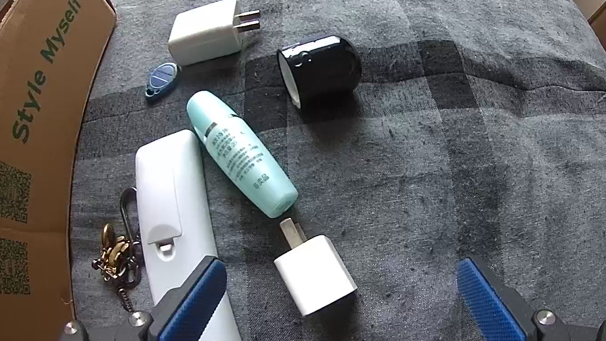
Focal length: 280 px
Is the width of the small white USB charger above 1.2 centimeters? yes
what is distance of the white remote to the camera
Roughly is fine. Tell me briefly. The distance from the camera to the white remote is 13 centimeters.
